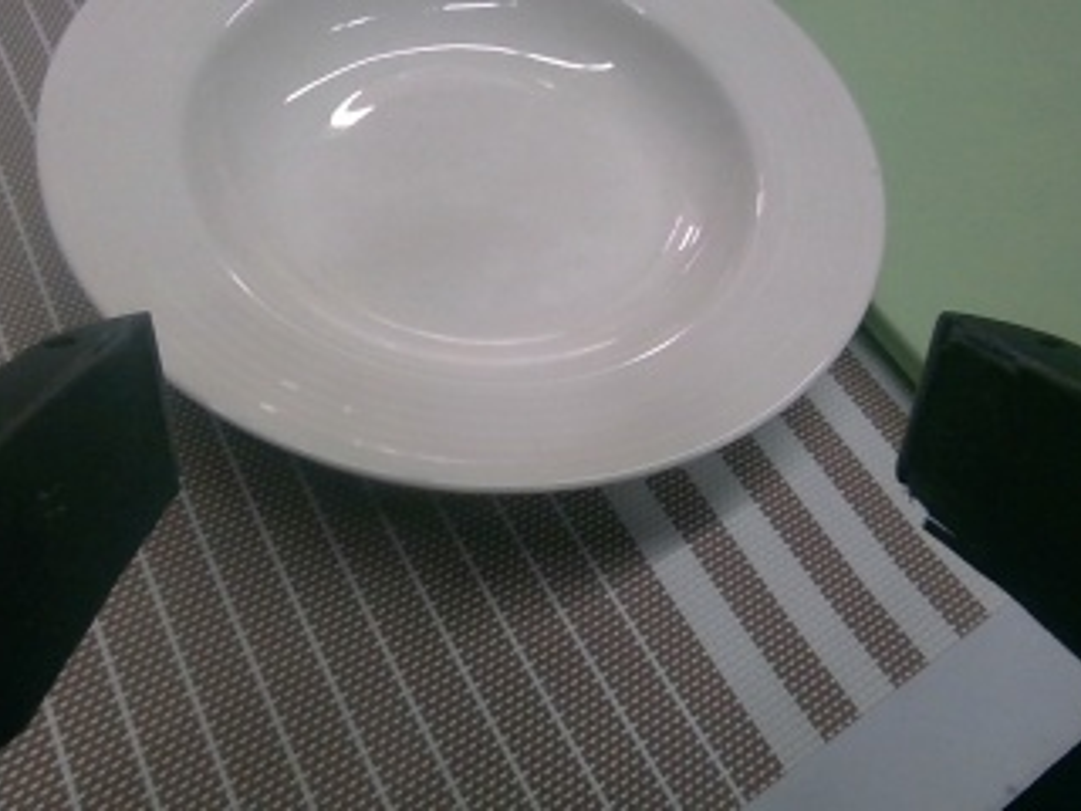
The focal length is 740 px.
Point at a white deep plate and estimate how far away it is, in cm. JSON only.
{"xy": [481, 228], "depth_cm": 20.6}
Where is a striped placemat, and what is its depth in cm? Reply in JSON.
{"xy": [366, 643], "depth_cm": 15.8}
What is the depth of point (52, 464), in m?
0.066
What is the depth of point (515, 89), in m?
0.231
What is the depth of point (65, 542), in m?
0.068
